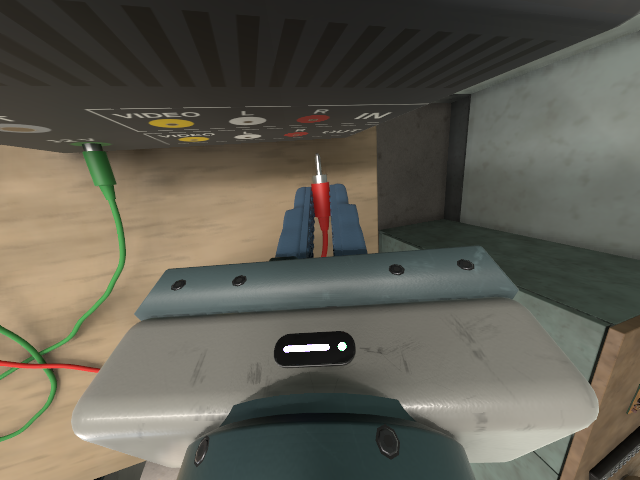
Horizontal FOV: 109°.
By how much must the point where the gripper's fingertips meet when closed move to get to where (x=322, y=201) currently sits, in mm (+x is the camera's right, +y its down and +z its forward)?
(0, 4, -9)

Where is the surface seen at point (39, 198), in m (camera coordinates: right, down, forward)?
(-0.235, -0.035, 0.192)

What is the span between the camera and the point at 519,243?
852 mm

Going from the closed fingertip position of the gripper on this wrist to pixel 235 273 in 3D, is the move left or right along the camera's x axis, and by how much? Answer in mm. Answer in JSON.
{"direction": "left", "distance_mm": 30}

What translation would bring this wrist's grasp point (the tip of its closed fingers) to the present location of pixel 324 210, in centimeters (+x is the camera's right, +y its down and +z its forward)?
(0.2, 1.0, -0.7)

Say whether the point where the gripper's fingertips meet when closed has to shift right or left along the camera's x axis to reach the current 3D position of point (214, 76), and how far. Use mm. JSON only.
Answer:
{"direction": "left", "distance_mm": 35}

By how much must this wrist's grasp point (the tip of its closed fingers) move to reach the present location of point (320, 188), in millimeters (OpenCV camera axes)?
(-1, -4, -11)

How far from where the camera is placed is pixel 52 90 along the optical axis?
0.237ft

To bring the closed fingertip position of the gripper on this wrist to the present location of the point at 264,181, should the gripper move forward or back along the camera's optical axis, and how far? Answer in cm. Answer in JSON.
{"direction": "forward", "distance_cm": 7.9}

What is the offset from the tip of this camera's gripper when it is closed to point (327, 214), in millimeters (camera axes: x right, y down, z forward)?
(4, 12, -5)

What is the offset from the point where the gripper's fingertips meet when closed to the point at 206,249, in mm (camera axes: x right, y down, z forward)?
(-121, 39, 79)

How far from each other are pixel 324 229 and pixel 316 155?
5.0 cm

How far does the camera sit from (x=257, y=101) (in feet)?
0.33

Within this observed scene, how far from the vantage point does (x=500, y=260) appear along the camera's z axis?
0.73 meters

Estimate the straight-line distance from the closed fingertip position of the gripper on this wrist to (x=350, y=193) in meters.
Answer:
0.12

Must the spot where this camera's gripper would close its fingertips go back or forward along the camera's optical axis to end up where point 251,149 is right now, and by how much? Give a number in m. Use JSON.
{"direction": "forward", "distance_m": 0.068}

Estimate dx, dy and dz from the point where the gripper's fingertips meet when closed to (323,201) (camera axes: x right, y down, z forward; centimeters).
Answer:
(0.1, 0.4, -0.8)

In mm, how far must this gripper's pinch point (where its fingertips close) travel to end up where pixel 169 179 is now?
155
